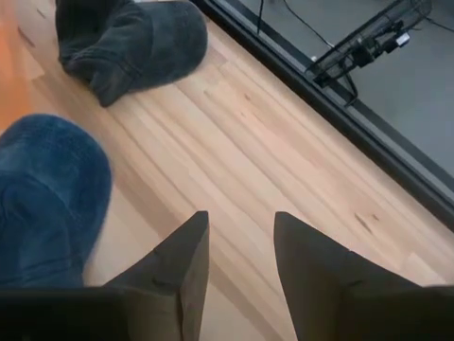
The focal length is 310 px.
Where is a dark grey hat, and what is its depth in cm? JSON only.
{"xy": [133, 44], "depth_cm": 37.2}
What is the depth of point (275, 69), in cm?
45.1
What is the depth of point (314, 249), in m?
0.076
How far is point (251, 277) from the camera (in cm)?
32.4
